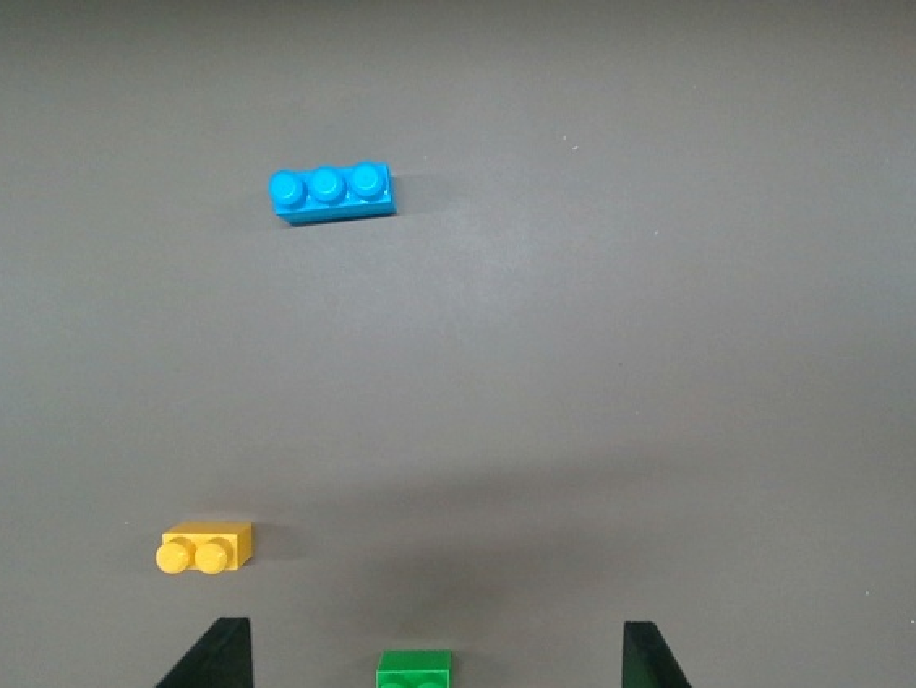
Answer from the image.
1. Splitting the image with a vertical line between the yellow block near 206,549 and the green brick near 414,682, is the yellow block near 206,549 in the left or right part?
left
2. With y measured downward from the top of the image, whose center has the higher y number, the green brick near 414,682 or the yellow block near 206,549?
the green brick
3. In the camera view, does sliding the yellow block near 206,549 toward the green brick near 414,682 mean moving it right or left?
right
